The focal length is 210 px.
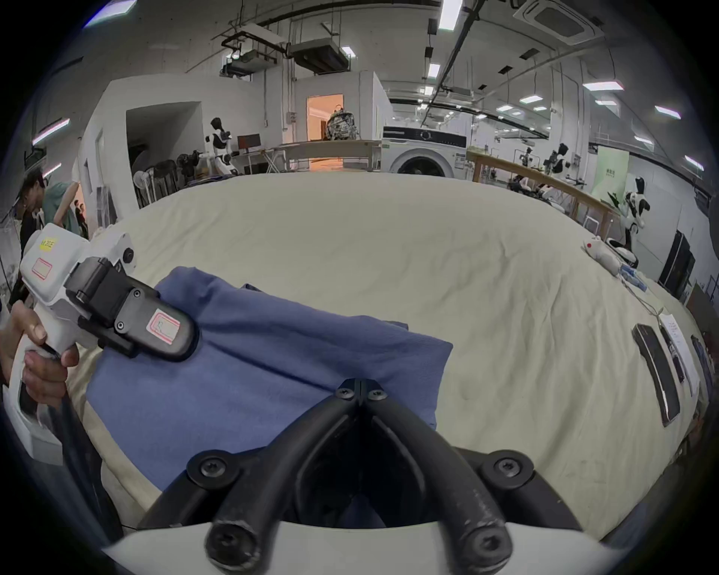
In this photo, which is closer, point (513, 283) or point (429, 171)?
point (513, 283)

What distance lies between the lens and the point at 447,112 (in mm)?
5326

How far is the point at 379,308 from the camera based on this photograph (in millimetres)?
183

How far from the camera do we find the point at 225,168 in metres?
2.903

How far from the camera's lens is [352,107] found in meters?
4.588

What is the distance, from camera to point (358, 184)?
613 millimetres

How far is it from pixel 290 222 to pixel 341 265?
16.7cm

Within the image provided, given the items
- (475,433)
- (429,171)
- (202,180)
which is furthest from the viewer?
(429,171)

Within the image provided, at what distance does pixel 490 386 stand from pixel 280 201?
0.505m

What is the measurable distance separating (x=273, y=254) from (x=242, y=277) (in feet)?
0.182

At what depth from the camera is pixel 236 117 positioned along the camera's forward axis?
366.8 cm

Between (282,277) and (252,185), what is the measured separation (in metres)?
0.641

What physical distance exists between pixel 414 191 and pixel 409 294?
456 mm

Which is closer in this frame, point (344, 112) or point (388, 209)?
point (388, 209)

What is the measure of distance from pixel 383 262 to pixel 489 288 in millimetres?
122

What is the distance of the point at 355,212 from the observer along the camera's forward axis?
0.378 meters

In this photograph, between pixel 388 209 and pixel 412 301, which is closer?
pixel 412 301

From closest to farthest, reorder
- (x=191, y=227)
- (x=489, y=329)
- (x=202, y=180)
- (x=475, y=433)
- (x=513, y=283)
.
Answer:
(x=475, y=433) < (x=489, y=329) < (x=513, y=283) < (x=191, y=227) < (x=202, y=180)

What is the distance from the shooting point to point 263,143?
479.1cm

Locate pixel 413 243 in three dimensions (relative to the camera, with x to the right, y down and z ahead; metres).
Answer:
(0.073, -0.060, 0.281)

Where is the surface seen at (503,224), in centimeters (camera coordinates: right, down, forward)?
(30.7, -13.4, 37.4)

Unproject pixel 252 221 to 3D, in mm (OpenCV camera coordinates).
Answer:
(-200, -125, 354)

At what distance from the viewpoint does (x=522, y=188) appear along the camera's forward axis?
14.385 ft
